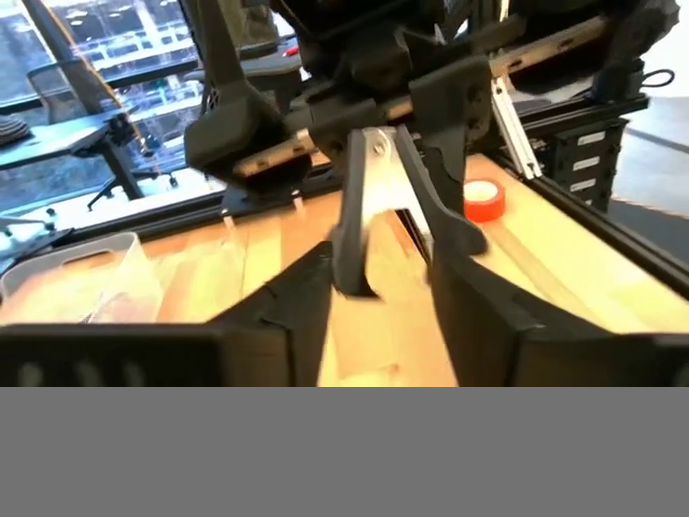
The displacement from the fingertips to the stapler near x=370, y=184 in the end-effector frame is 1 mm to the left, 14 mm up and 30 mm forward.
